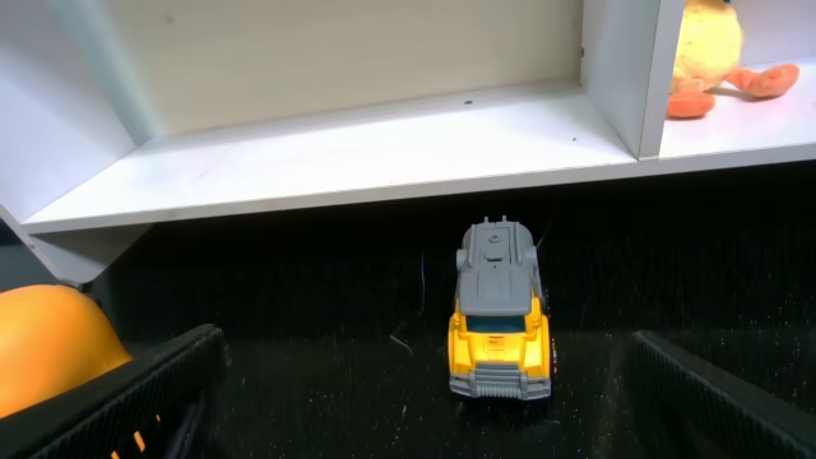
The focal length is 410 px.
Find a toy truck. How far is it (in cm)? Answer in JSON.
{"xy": [500, 344], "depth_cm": 22.7}
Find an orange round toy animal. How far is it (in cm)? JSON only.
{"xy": [60, 346], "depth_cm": 18.4}
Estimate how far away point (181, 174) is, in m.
0.409
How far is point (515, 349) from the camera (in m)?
0.224
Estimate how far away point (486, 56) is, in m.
0.426
